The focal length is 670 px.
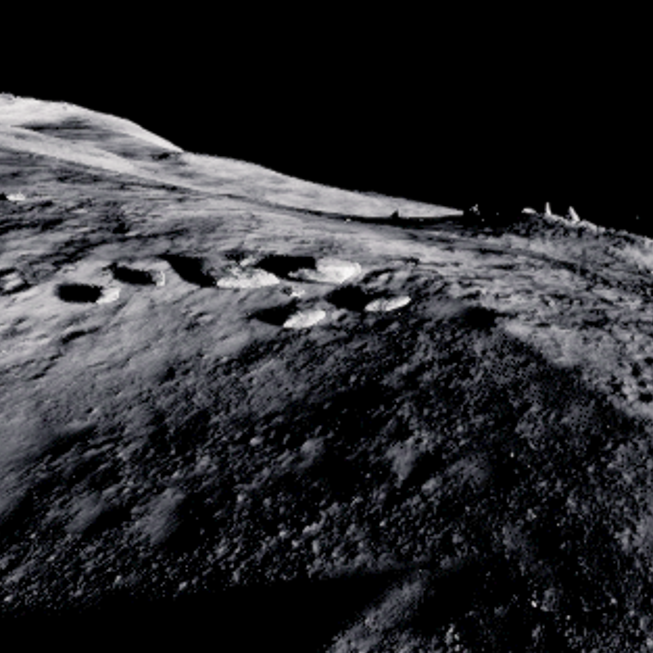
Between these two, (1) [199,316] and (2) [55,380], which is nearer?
(2) [55,380]

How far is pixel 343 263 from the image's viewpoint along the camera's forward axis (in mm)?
16056

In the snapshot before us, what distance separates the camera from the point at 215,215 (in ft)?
68.9

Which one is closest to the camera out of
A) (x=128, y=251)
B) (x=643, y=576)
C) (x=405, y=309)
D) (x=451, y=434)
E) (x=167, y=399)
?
(x=643, y=576)

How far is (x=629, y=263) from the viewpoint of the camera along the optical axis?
66.0 metres

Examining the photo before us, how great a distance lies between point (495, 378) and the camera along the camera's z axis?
1173cm

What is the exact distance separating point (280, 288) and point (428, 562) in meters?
8.54

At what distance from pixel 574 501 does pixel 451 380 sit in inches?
138

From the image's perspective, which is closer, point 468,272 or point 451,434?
point 451,434

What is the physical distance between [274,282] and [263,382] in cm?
429

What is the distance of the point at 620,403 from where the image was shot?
427 inches

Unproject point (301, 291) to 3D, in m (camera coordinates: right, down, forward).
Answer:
(-0.57, -0.76, 15.02)

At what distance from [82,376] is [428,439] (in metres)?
5.95

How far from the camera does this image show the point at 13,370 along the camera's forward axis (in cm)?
1137

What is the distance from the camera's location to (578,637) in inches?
258

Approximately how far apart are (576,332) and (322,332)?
17.9 feet

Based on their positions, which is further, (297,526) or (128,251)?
(128,251)

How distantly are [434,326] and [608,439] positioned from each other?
4.72 meters

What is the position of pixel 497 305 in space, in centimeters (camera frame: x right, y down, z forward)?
(396, -44, 1580)

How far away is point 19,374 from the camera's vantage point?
36.9ft

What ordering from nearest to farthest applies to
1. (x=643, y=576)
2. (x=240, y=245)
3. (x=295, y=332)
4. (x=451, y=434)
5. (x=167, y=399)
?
(x=643, y=576) → (x=451, y=434) → (x=167, y=399) → (x=295, y=332) → (x=240, y=245)

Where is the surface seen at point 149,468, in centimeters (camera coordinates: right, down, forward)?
(-246, 198, 904)

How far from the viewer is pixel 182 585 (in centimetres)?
709
